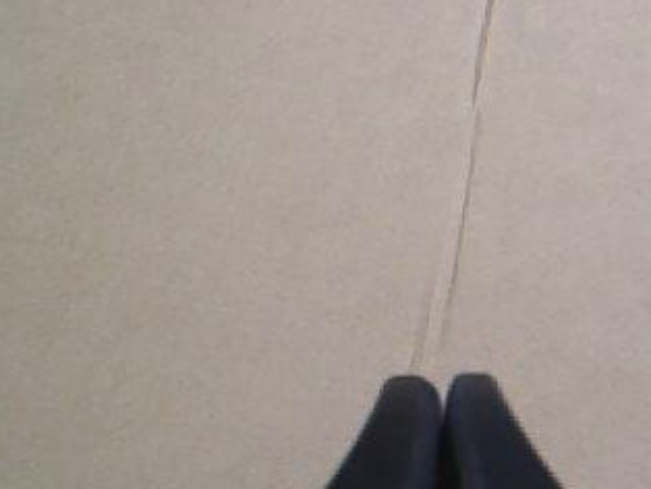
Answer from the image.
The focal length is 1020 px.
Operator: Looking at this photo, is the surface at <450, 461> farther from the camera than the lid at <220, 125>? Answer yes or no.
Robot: no
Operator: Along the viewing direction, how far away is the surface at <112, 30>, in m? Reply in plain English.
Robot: The surface at <112, 30> has a depth from the camera of 0.357 meters.
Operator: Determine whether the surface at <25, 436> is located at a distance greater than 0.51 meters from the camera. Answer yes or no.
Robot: no
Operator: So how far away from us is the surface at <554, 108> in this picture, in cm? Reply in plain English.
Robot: From where the picture was taken, the surface at <554, 108> is about 32.6 centimeters away.
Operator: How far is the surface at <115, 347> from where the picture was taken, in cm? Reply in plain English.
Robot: From the lens, the surface at <115, 347> is about 29.6 centimeters away.
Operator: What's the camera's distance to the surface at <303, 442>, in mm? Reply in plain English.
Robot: The depth of the surface at <303, 442> is 277 millimeters.
